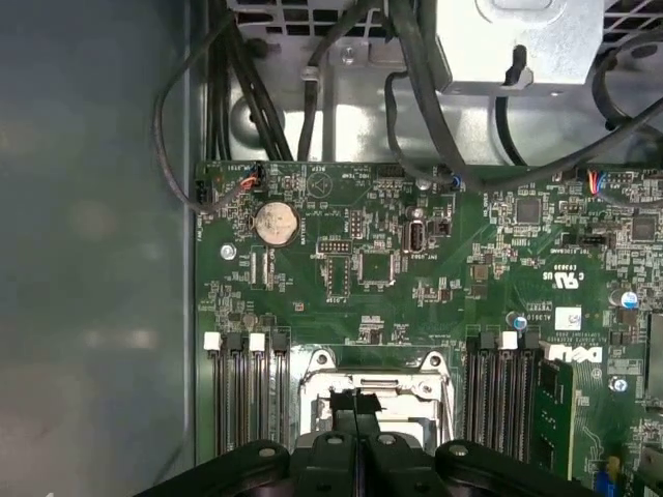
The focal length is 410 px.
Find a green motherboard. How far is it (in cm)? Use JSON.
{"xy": [363, 263], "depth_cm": 20.4}
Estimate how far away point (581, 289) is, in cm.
20.5
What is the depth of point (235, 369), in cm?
20.3
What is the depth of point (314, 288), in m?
0.204
